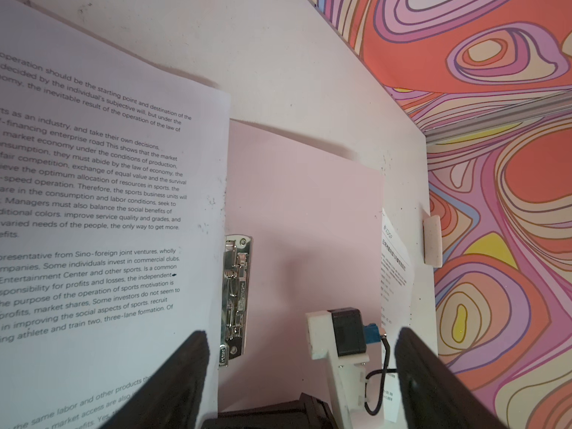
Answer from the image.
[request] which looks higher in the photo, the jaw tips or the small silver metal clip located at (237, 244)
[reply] The small silver metal clip located at (237, 244) is higher in the photo.
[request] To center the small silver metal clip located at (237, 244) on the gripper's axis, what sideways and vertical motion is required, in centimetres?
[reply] The gripper should go 5.5 centimetres left and 5.1 centimetres down.
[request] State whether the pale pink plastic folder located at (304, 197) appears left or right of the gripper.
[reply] That's right.
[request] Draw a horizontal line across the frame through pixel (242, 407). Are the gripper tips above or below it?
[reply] In the frame, the gripper tips are above pixel (242, 407).
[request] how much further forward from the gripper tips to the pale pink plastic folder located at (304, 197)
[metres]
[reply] Close to 0.213 metres.
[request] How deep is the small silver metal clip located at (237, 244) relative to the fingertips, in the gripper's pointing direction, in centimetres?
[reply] Approximately 13.5 centimetres.
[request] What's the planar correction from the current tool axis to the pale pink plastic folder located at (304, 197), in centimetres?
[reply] Go 1.1 centimetres right and 4.2 centimetres down.
